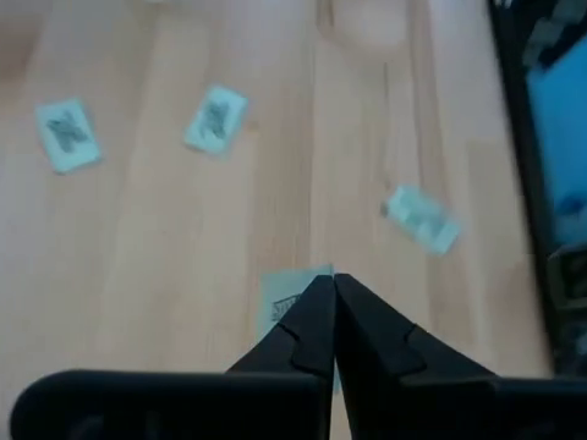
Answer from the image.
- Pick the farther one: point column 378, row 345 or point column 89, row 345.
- Point column 89, row 345
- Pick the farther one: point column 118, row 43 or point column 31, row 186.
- Point column 118, row 43
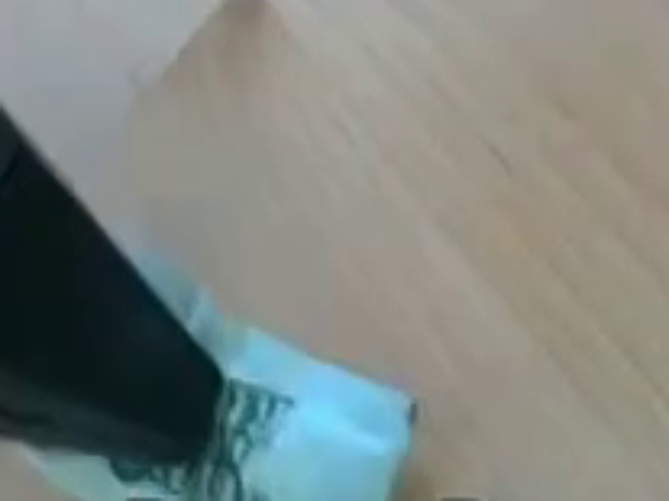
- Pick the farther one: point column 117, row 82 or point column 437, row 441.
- Point column 117, row 82
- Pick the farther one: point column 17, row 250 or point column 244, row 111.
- Point column 244, row 111
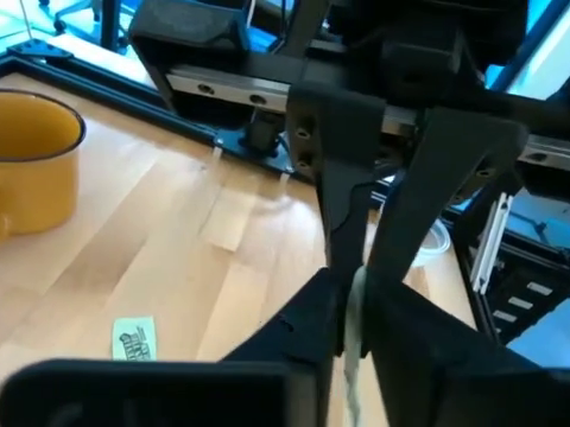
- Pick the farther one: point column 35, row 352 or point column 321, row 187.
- Point column 35, row 352
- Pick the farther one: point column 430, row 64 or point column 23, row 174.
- Point column 23, row 174
